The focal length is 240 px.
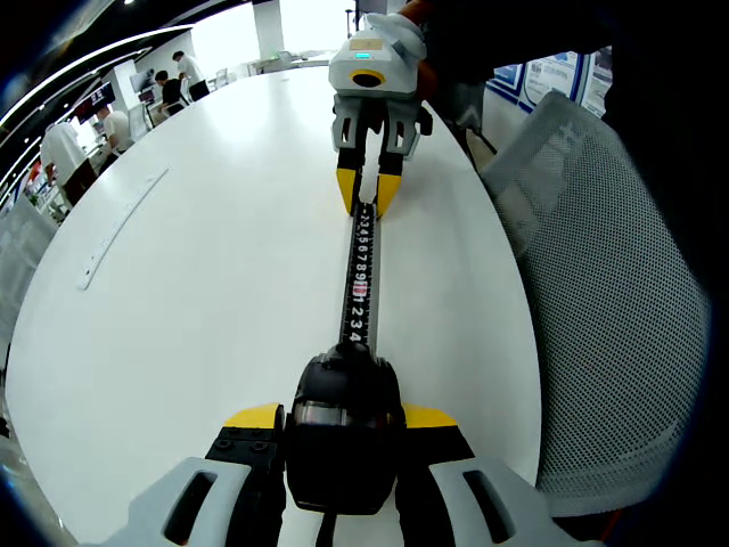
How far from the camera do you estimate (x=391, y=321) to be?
0.181 meters

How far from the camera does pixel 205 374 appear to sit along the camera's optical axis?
16.0cm

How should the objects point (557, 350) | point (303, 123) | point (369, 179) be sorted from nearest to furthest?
point (557, 350)
point (369, 179)
point (303, 123)

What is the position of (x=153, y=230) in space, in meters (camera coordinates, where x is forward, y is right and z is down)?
(0.256, -0.295, -0.082)

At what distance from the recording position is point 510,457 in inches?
4.67

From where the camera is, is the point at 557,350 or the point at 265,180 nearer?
the point at 557,350

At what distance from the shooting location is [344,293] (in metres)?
0.188

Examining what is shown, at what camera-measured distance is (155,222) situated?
266 millimetres

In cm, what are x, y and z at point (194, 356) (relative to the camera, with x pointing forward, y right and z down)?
(16.7, -13.6, 5.9)

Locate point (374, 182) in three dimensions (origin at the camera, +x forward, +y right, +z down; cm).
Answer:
(26.9, 2.4, -12.4)

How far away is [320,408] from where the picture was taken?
3.36 inches

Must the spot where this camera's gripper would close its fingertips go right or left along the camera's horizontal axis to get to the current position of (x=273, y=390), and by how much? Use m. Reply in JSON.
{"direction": "left", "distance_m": 0.061}

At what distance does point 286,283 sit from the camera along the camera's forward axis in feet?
0.659

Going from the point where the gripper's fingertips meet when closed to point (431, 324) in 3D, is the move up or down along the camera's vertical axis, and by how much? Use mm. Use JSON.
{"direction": "up", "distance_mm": 30}

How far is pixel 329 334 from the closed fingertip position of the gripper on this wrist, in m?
0.069

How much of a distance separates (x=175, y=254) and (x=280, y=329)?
0.577ft

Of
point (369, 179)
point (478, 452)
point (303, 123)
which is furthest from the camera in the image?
point (303, 123)

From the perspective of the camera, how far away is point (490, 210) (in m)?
0.245

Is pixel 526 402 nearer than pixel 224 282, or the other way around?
pixel 526 402

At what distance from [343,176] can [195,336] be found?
209 millimetres

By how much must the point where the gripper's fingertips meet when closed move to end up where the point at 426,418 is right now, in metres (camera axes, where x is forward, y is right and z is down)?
(-0.026, 0.028, -0.002)

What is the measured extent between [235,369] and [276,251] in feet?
0.376

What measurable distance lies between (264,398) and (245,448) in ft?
0.311

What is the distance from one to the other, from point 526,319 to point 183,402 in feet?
1.000

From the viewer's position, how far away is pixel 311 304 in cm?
19.0

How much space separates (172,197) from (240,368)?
32.6 cm

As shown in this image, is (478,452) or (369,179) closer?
(478,452)
